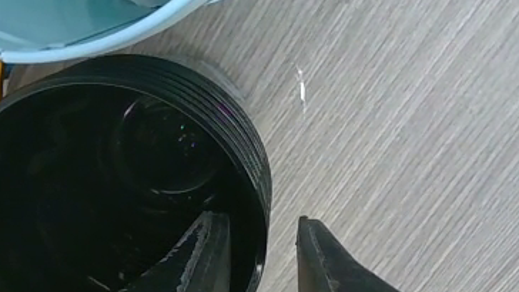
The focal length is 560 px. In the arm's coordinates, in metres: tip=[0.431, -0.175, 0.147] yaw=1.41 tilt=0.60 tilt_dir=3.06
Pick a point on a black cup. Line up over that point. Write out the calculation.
Black cup: pixel (87, 171)
Where the gripper would land: (263, 211)
Gap right in the image ≈ -0.070 m
Gap up in the image ≈ -0.006 m (measured parallel to the ground, though from here the point appears above the landing spot)
Image right, in the arm's axes = (cos(yaw), sin(yaw)) = (cos(1.41), sin(1.41)) = (0.160, 0.987)
Image up, in the arm's axes = (-sin(yaw), cos(yaw)) = (-0.987, 0.160)
Move = gap right × image right + gap up × image up = -0.070 × (0.160, 0.987) + (-0.006) × (-0.987, 0.160) = (-0.005, -0.070) m
Goal = tip + move = (0.431, -0.175) + (-0.005, -0.070) = (0.426, -0.245) m
Length of the move = √((-0.005)² + (-0.070)²) = 0.070 m
Lined up to begin with (within 0.02 m)? 0.070 ≥ 0.02, so no
